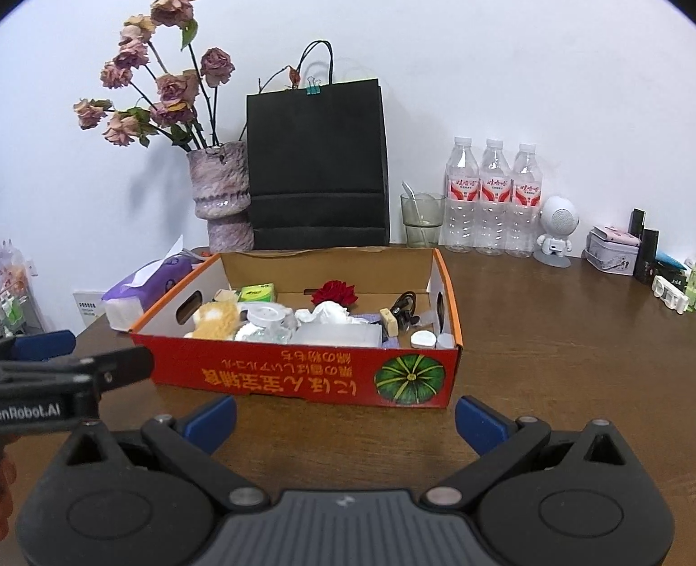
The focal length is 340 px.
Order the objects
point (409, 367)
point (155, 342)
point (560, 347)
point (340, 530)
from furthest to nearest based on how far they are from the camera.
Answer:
1. point (560, 347)
2. point (155, 342)
3. point (409, 367)
4. point (340, 530)

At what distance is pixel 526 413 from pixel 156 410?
372mm

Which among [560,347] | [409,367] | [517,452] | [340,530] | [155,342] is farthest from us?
[560,347]

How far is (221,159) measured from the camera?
58.6cm

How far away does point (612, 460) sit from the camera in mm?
57

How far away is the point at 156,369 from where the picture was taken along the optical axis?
315 millimetres

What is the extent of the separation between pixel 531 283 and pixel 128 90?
1052 mm

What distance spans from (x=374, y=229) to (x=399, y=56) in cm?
35.7

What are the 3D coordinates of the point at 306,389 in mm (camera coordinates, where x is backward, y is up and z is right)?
(-290, -95, -38)

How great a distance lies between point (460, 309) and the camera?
0.44m

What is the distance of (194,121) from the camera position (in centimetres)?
52.6

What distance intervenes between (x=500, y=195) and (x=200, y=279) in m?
0.53

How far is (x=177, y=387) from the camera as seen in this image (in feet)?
1.06

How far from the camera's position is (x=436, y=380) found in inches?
10.37

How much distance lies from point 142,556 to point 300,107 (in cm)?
62.2

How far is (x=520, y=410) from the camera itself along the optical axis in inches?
10.58

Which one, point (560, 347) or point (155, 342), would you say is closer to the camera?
point (155, 342)

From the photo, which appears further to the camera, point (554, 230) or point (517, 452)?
point (554, 230)

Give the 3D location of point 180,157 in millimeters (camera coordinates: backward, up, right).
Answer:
(-726, 324, -415)

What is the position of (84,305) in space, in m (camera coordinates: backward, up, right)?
(-1.047, -0.058, -1.066)

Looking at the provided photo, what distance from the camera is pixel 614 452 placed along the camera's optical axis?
0.190ft

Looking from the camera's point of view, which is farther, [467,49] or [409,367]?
[467,49]

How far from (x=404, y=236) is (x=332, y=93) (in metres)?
0.32
